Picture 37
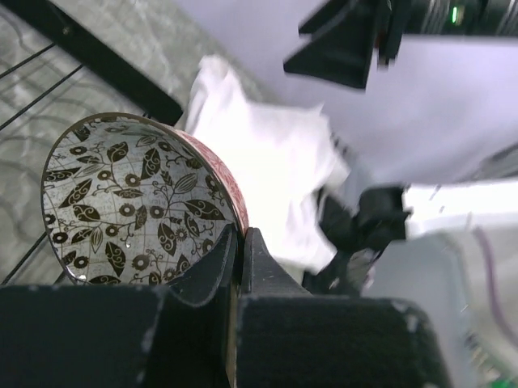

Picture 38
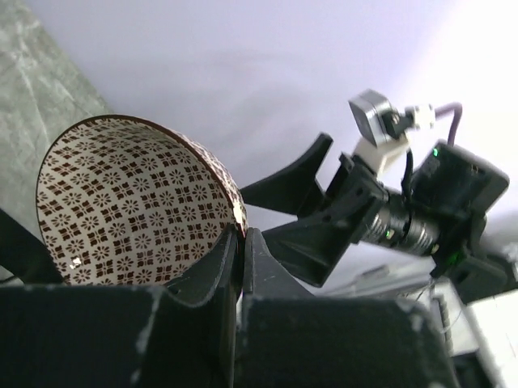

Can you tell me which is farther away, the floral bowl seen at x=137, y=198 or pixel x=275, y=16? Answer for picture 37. pixel x=275, y=16
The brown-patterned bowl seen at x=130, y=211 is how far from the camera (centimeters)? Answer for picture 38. 18.7 cm
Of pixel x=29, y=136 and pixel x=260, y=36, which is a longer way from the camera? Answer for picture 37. pixel x=260, y=36
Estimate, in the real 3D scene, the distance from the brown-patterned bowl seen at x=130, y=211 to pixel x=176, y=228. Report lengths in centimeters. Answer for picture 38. 2.9 cm
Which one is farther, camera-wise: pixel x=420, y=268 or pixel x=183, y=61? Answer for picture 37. pixel x=420, y=268
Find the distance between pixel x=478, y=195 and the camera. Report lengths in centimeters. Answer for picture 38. 29.1 cm
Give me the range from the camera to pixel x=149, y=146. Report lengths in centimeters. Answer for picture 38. 16.6 cm
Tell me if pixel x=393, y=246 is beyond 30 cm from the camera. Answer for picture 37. yep
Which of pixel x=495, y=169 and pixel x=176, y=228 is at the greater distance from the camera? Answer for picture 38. pixel x=495, y=169
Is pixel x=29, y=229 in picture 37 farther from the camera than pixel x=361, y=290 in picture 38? nope
